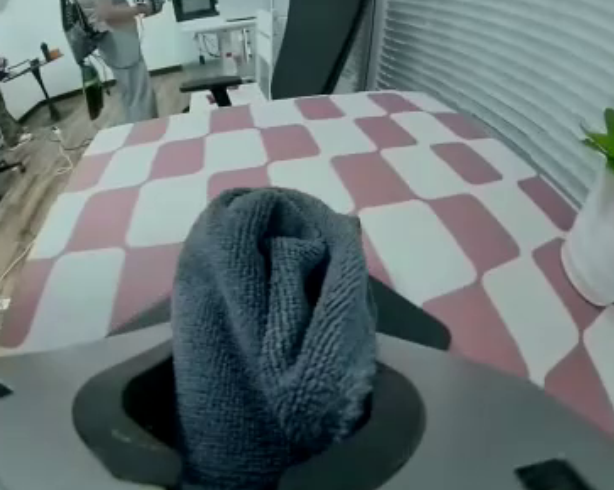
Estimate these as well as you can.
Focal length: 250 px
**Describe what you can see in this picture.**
A bunched-up dark grey cloth is at my gripper above a table with a pink and white checkered covering, with a plant in a white pot on the right and a person standing in the room behind.

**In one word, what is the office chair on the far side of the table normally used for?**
Sitting.

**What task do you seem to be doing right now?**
I seem to be handling a dark grey cloth over the table.

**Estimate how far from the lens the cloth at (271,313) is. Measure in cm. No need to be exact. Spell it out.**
seven centimetres

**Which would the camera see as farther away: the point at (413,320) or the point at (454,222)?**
the point at (454,222)

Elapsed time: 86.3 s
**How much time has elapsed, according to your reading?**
The elapsed time is 86.3 s.

